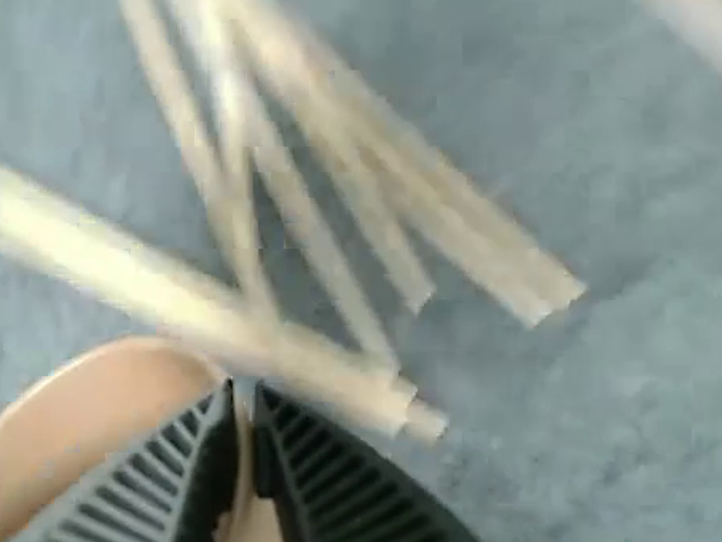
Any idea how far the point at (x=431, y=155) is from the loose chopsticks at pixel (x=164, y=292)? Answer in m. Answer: 0.116m.
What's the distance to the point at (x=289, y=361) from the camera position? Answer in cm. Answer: 27.7cm.
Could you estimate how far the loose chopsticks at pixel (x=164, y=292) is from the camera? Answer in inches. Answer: 10.9in.
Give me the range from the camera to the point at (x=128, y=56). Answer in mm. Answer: 277mm.
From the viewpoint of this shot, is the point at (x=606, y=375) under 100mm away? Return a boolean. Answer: False
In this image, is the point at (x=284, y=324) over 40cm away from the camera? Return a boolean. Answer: False
